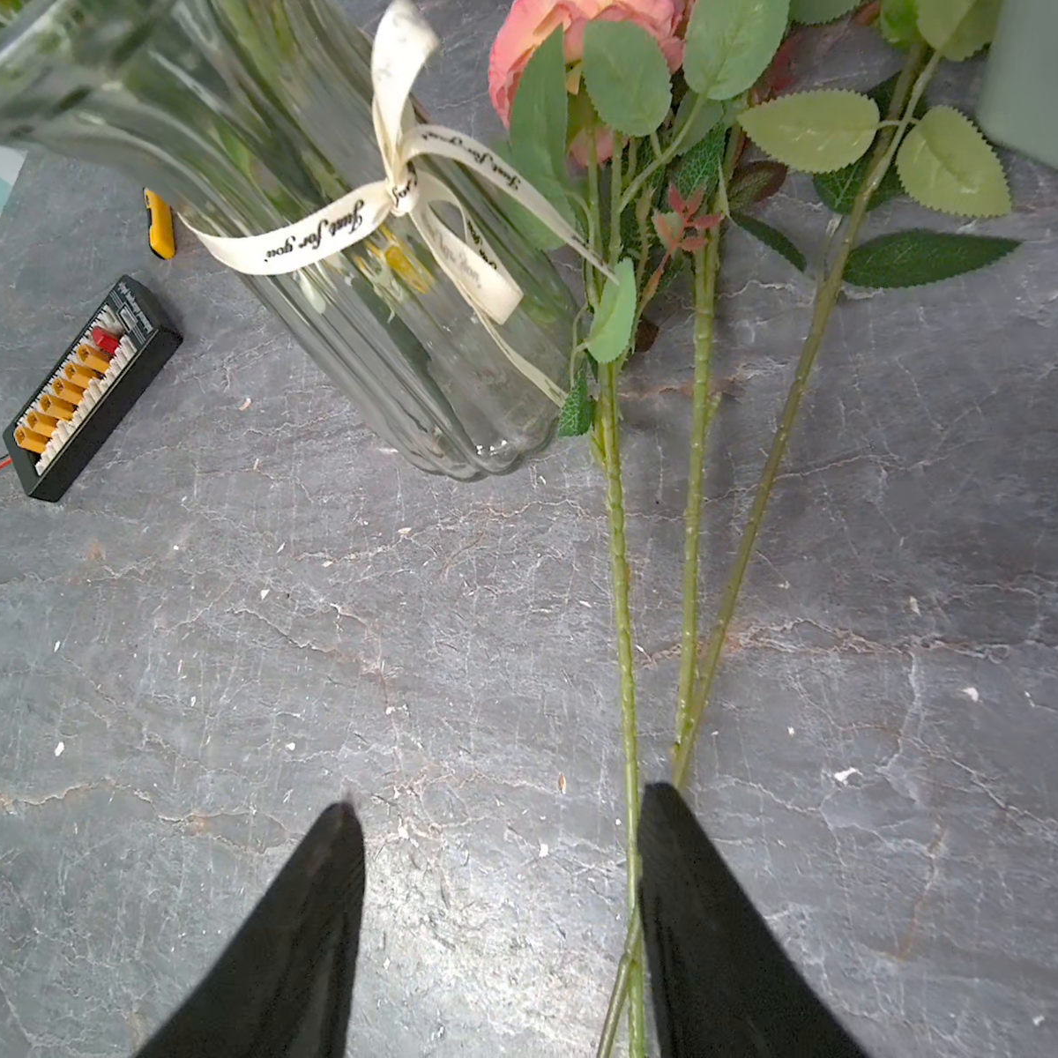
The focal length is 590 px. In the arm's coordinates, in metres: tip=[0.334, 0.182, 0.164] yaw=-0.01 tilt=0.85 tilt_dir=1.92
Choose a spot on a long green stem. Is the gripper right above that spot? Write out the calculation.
Long green stem: pixel (911, 85)
Where the gripper would land: (639, 775)
Gap right in the image ~ 0.131 m
Gap up in the image ~ 0.246 m
Image right, in the arm's axes = (cos(yaw), sin(yaw)) = (cos(-0.01), sin(-0.01)) = (1.000, -0.010)
Image up, in the arm's axes = (-sin(yaw), cos(yaw)) = (0.010, 1.000)
Move = gap right * image right + gap up * image up = 0.131 * (1.000, -0.010) + 0.246 * (0.010, 1.000) = (0.133, 0.245) m
Target = tip + move = (0.334, 0.182) + (0.133, 0.245) = (0.467, 0.427) m
Distance to move = sqrt(0.133**2 + 0.245**2) = 0.279 m
Lined up (within 0.02 m)? 0.279 >= 0.02, so no
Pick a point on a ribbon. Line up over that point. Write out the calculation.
Ribbon: pixel (300, 244)
Where the gripper would land: (639, 775)
Gap right in the image ~ -0.052 m
Gap up in the image ~ 0.126 m
Image right, in the arm's axes = (cos(yaw), sin(yaw)) = (cos(-0.01), sin(-0.01)) = (1.000, -0.010)
Image up, in the arm's axes = (-sin(yaw), cos(yaw)) = (0.010, 1.000)
Move = gap right * image right + gap up * image up = -0.052 * (1.000, -0.010) + 0.126 * (0.010, 1.000) = (-0.051, 0.127) m
Target = tip + move = (0.334, 0.182) + (-0.051, 0.127) = (0.283, 0.309) m
Distance to move = sqrt((-0.051)**2 + 0.127**2) = 0.137 m
Lined up already (within 0.02 m)? 0.137 >= 0.02, so no
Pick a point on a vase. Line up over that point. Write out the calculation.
Vase: pixel (217, 97)
Where the gripper would land: (639, 775)
Gap right in the image ~ -0.045 m
Gap up in the image ~ 0.130 m
Image right, in the arm's axes = (cos(yaw), sin(yaw)) = (cos(-0.01), sin(-0.01)) = (1.000, -0.010)
Image up, in the arm's axes = (-sin(yaw), cos(yaw)) = (0.010, 1.000)
Move = gap right * image right + gap up * image up = -0.045 * (1.000, -0.010) + 0.130 * (0.010, 1.000) = (-0.044, 0.130) m
Target = tip + move = (0.334, 0.182) + (-0.044, 0.130) = (0.290, 0.312) m
Distance to move = sqrt((-0.044)**2 + 0.130**2) = 0.137 m
Lined up already (within 0.02 m)? 0.137 >= 0.02, so no
